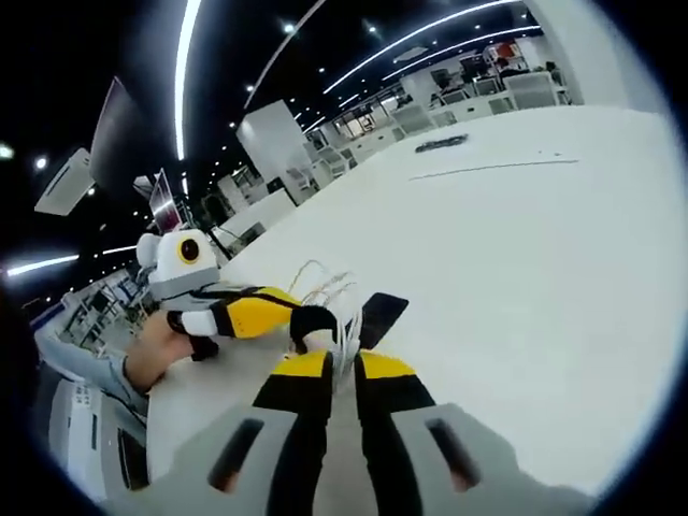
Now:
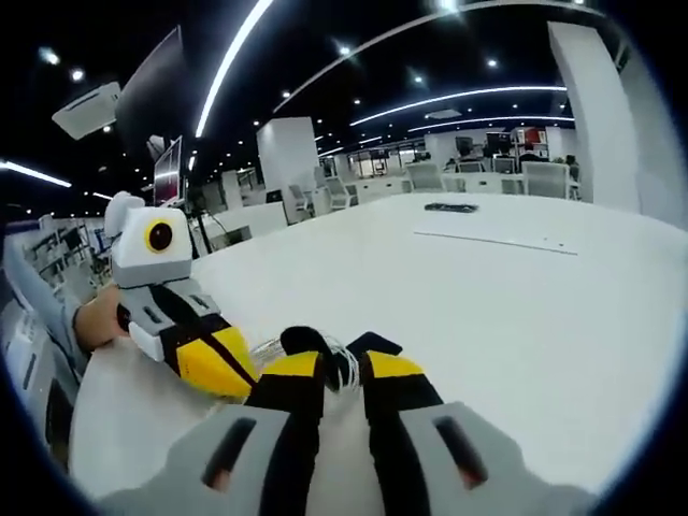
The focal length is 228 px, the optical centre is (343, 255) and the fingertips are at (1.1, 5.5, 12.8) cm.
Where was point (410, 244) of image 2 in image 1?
[407, 192]
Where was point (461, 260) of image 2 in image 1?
[459, 195]
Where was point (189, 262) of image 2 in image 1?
[216, 270]
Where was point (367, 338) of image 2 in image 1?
[376, 299]
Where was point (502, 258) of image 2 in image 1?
[500, 182]
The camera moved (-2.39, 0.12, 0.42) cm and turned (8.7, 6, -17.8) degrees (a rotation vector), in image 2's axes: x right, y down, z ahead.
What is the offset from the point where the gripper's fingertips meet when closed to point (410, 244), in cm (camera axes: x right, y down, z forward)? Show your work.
Match in image 1: (407, 192)
Lens distortion: too large to triangulate
Estimated depth ≈ 35.0 cm
Right of the camera ≈ 10.6 cm
Down from the camera ≈ -1.8 cm
Offset = (right, down, depth) - fingertips = (10.6, -1.8, 35.0) - (1.1, 5.5, 12.8) = (9.5, -7.3, 22.2) cm
Between the fingers? no
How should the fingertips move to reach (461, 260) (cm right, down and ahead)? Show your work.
Match in image 1: (459, 195)
Lens distortion: too large to triangulate
Estimated depth ≈ 26.1 cm
Right of the camera ≈ 15.1 cm
Down from the camera ≈ 0.6 cm
Offset = (right, down, depth) - fingertips = (15.1, 0.6, 26.1) - (1.1, 5.5, 12.8) = (14.0, -4.9, 13.3) cm
Between the fingers? no
